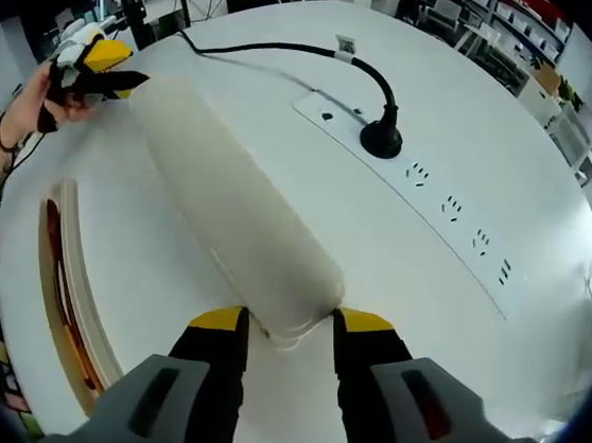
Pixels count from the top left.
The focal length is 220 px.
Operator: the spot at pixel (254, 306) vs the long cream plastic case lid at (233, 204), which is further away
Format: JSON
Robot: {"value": "long cream plastic case lid at (233, 204)"}
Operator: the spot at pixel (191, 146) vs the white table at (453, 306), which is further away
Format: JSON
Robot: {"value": "spot at pixel (191, 146)"}
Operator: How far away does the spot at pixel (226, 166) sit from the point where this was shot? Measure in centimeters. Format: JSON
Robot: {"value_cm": 15.8}
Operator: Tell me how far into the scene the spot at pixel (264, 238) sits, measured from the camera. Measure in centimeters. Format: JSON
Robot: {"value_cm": 13.5}
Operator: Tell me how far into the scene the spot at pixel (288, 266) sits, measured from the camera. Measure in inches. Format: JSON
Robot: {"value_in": 5.0}
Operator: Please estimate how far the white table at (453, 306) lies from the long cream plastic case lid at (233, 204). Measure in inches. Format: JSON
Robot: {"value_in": 6.8}
